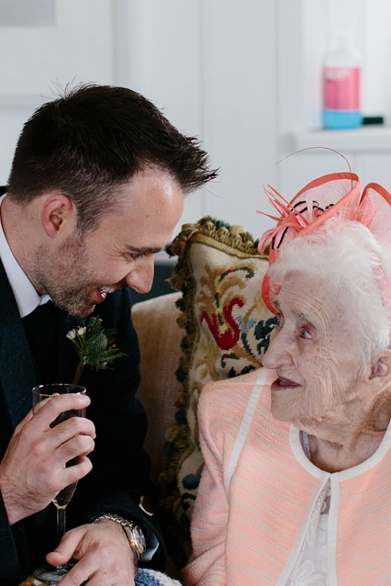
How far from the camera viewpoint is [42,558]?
162 centimetres

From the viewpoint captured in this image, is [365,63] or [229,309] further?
[365,63]

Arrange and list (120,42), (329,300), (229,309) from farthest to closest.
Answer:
(120,42), (229,309), (329,300)

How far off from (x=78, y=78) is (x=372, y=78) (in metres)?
0.78

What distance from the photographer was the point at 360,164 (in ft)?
8.49

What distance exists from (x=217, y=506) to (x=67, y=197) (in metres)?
0.50

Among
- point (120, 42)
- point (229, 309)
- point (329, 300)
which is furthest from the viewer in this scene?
point (120, 42)

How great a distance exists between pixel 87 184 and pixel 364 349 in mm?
430

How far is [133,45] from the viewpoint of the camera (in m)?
2.55

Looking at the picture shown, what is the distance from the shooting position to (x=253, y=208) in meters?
2.62

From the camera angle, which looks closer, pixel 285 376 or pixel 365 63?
pixel 285 376

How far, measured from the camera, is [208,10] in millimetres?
2576

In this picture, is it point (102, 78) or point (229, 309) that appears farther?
point (102, 78)

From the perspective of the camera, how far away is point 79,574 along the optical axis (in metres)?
1.44

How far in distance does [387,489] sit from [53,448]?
450 millimetres

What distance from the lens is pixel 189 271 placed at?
5.89 ft

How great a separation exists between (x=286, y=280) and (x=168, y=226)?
0.18m

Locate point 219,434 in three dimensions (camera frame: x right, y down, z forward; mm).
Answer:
(35, 205, 1603)

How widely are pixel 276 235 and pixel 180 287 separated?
258 millimetres

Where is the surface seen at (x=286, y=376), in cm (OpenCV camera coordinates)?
(12, 11, 150)

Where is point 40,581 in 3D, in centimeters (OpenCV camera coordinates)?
(-20, 38, 148)

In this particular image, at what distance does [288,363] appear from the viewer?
4.89ft

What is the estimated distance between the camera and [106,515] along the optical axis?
5.17ft
